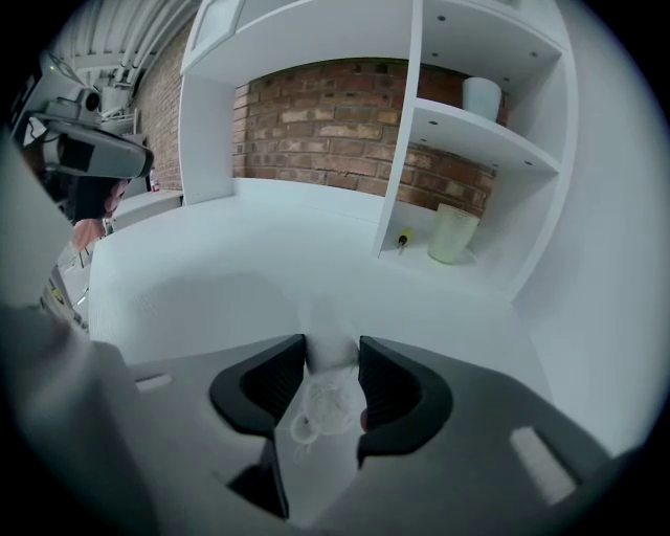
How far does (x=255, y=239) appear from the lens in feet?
0.968

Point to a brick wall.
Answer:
(313, 114)

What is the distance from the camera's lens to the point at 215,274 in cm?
19.4

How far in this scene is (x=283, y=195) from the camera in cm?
54.9

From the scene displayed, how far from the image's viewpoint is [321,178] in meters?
0.556

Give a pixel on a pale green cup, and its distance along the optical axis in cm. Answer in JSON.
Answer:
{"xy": [453, 232], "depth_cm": 23.7}

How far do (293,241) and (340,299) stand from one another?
0.172 meters

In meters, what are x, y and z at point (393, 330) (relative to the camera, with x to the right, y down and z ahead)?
(0.063, 0.074, 0.156)

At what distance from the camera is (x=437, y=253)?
0.888ft

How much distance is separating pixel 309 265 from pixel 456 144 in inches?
15.14

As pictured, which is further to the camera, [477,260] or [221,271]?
[477,260]

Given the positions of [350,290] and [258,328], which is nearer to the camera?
[258,328]

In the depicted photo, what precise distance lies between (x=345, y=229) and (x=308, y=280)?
21.4 cm

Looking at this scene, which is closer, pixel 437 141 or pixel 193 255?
pixel 193 255

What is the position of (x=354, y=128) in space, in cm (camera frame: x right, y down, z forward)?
(6.7, -44.6, 43.2)

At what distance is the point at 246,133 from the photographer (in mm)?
558

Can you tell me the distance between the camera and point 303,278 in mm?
212

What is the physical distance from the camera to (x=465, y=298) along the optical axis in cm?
20.5

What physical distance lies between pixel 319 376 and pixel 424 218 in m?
0.460
